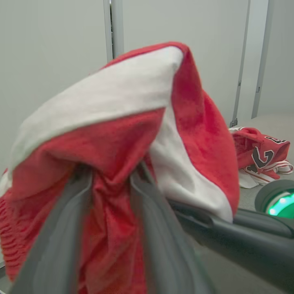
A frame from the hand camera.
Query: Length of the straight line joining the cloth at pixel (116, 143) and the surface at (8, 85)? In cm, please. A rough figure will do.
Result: 56 centimetres
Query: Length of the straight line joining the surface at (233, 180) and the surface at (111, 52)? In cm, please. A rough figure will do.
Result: 69 centimetres
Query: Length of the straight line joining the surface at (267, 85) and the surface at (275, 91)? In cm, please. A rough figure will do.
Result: 6 centimetres
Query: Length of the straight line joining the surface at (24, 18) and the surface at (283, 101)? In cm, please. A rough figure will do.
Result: 132 centimetres
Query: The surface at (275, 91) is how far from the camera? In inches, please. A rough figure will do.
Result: 49 inches
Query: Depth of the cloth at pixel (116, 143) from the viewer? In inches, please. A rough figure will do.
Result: 3 inches
